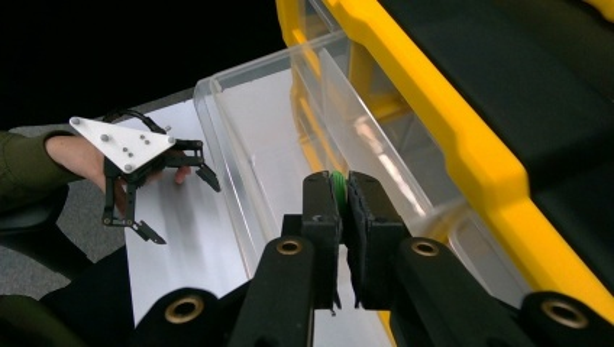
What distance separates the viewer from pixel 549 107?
12.1cm

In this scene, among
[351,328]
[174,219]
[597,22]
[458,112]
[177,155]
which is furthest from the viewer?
[174,219]

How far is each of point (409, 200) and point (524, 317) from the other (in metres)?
0.09

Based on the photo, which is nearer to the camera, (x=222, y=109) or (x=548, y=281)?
(x=548, y=281)

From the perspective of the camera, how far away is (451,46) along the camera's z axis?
0.461ft

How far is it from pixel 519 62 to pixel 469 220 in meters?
0.07

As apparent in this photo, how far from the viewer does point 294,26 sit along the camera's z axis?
0.913ft

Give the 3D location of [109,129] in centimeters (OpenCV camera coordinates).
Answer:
(-20.2, -4.5, 32.0)

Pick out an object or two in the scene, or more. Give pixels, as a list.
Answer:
- open drawer (254, 145)

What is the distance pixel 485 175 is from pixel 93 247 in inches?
54.23

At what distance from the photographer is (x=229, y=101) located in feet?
0.62

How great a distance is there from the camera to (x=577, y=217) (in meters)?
0.11

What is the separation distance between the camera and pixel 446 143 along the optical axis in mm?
126

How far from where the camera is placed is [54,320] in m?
0.44

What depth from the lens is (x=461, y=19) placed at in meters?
0.15

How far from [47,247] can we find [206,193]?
30.7 cm

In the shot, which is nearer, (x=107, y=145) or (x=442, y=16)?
(x=442, y=16)

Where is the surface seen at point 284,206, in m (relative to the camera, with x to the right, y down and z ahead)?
(-0.032, 0.047, 0.454)
